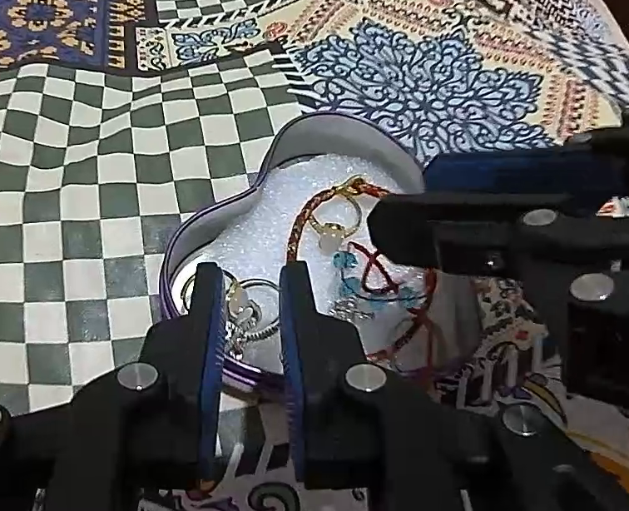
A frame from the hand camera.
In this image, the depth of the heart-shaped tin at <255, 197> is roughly 17.1 centimeters.
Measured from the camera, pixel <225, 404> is 16.5 centimeters away.
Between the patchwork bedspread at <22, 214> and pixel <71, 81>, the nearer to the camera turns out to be the patchwork bedspread at <22, 214>.
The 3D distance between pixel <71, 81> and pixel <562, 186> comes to 21.2 centimeters.
